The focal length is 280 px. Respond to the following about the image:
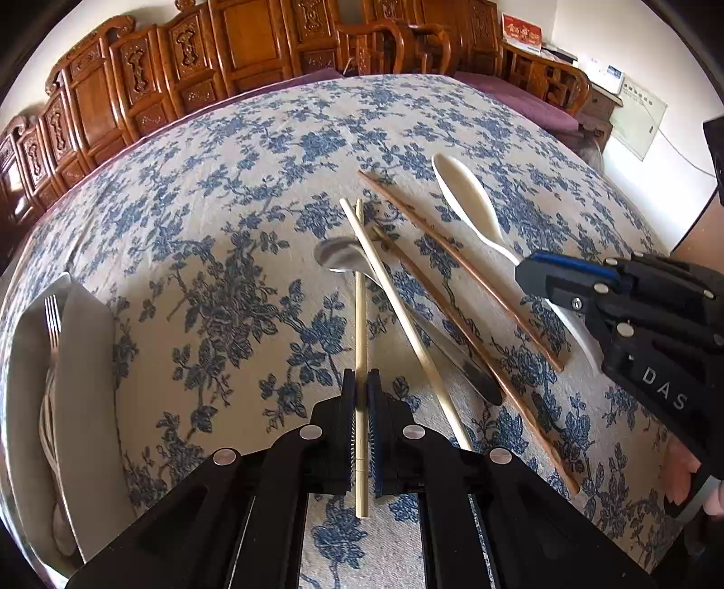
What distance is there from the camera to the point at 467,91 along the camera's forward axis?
372 millimetres

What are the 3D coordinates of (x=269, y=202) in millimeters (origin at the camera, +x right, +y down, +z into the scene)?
(-73, -84, 202)

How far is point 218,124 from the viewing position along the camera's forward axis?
0.32 metres

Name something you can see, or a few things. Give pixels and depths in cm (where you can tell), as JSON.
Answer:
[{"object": "white utensil holder", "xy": [86, 345]}, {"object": "pale wooden chopstick", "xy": [360, 294], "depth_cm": 15.3}, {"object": "fork", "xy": [53, 313]}, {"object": "metal spoon", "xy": [344, 261], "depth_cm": 16.8}]

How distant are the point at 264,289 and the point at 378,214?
0.09m

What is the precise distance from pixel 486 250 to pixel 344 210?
4.04 inches

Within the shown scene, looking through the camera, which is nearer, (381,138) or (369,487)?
(369,487)

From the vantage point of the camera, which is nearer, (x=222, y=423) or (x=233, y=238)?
(x=222, y=423)

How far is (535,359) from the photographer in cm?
13.4

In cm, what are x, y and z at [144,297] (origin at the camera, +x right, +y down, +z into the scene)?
(-16.2, -0.8, 16.2)

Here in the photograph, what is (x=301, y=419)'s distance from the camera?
124 millimetres

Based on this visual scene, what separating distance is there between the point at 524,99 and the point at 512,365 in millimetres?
1038

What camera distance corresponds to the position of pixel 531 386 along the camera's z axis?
12.7 centimetres

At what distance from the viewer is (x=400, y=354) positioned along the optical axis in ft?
0.46

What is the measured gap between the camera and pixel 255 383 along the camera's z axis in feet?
0.43

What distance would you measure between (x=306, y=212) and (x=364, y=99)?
26.8 centimetres

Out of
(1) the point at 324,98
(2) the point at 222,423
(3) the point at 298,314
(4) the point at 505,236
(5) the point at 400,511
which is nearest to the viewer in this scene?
(5) the point at 400,511

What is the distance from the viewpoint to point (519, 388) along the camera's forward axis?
4.99 inches
